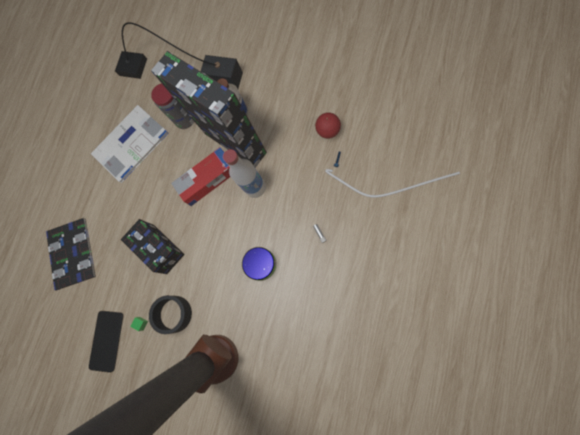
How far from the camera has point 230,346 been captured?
93.1 centimetres

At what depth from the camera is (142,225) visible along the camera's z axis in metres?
0.985

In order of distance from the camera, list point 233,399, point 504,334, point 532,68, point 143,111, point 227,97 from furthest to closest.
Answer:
point 143,111 > point 532,68 > point 233,399 > point 504,334 > point 227,97

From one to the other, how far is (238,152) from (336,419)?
694mm

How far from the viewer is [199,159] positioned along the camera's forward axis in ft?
3.583

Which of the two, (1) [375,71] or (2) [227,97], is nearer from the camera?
(2) [227,97]

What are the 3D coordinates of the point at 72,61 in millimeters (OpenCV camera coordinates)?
(-705, -506, 1239)

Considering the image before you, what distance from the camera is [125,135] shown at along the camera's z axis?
3.714 ft

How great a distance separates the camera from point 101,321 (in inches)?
40.21

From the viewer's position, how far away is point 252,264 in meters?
0.965

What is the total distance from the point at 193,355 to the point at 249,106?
0.687m

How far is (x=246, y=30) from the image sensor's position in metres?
1.163

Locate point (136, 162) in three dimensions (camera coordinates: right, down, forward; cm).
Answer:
(-44.3, -16.0, 110.6)

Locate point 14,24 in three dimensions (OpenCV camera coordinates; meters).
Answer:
(-0.946, -0.662, 1.312)

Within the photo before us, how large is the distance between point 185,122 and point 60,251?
0.508m

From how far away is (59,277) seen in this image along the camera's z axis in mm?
1067

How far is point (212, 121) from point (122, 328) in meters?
0.602

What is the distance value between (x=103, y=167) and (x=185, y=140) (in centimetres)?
26.1

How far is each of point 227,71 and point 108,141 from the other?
414 mm

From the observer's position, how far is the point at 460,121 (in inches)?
39.41

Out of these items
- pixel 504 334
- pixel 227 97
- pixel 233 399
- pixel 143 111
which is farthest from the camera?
pixel 143 111

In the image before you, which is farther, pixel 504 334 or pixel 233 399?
pixel 233 399
